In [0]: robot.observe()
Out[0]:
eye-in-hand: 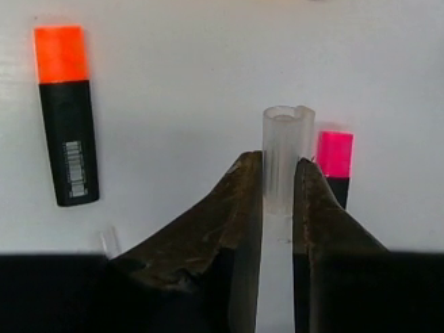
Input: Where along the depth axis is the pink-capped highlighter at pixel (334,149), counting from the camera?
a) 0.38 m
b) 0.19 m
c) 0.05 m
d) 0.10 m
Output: a) 0.38 m
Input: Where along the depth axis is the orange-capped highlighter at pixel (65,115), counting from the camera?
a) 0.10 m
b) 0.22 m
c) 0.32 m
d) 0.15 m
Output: c) 0.32 m
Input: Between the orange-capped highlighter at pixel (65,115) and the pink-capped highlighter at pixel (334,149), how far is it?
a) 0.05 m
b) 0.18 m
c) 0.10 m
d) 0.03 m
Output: b) 0.18 m
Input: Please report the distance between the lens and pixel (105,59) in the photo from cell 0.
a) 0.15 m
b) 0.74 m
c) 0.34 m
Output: c) 0.34 m
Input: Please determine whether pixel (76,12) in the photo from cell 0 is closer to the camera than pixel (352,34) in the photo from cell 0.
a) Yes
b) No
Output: a) Yes
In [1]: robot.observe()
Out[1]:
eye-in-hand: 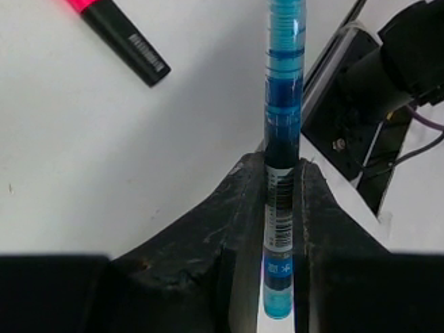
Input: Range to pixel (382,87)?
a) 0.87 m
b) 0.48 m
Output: b) 0.48 m
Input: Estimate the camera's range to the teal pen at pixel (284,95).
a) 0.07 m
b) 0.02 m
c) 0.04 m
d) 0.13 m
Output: d) 0.13 m
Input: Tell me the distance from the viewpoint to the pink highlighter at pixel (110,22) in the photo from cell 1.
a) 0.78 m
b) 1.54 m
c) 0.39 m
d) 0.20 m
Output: c) 0.39 m
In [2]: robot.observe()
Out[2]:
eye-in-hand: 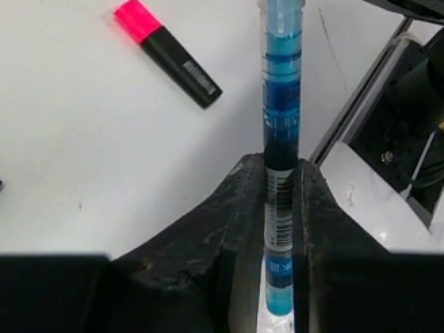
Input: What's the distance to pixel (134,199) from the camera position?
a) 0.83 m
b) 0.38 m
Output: b) 0.38 m
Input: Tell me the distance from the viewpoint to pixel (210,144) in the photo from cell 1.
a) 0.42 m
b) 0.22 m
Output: a) 0.42 m
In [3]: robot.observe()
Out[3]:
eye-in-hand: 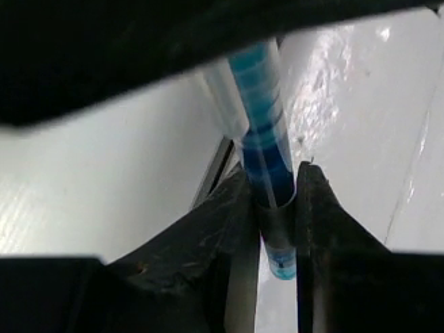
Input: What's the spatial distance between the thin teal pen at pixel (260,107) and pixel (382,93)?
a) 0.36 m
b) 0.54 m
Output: a) 0.36 m
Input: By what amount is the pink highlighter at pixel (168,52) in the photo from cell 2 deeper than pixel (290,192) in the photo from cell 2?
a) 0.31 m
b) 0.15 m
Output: a) 0.31 m
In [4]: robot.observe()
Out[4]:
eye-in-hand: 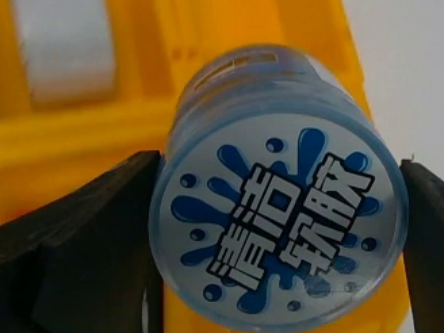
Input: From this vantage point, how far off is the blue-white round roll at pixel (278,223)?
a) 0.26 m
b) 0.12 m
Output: b) 0.12 m
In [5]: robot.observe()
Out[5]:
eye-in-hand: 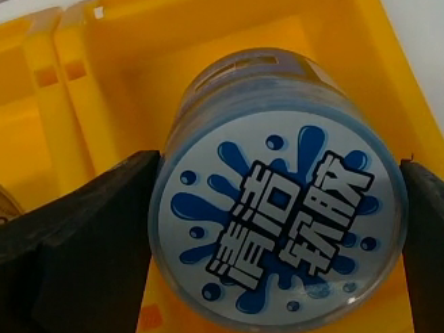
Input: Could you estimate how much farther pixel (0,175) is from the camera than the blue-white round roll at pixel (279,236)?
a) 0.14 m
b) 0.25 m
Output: a) 0.14 m
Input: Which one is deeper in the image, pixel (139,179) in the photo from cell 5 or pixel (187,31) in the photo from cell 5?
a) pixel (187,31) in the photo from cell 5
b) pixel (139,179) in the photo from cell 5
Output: a) pixel (187,31) in the photo from cell 5
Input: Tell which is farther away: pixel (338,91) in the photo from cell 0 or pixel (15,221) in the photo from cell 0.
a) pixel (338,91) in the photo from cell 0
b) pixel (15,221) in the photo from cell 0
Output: a) pixel (338,91) in the photo from cell 0
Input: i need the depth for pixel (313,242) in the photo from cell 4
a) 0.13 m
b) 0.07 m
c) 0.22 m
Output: a) 0.13 m
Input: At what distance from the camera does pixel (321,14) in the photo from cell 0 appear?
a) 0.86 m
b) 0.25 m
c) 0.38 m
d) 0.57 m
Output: c) 0.38 m
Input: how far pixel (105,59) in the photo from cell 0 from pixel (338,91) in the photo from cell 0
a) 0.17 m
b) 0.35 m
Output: a) 0.17 m
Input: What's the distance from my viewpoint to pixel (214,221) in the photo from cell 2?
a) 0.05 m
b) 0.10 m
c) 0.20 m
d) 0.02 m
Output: b) 0.10 m
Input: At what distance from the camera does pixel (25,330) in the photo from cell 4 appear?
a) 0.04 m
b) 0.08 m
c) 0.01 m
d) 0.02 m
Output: b) 0.08 m
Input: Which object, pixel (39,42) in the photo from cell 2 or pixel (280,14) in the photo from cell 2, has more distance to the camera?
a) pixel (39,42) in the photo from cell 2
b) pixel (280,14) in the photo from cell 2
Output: a) pixel (39,42) in the photo from cell 2
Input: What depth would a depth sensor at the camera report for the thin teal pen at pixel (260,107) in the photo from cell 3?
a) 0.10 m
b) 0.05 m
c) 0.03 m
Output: a) 0.10 m
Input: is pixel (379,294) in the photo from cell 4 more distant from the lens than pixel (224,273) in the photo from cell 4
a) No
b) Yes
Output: b) Yes
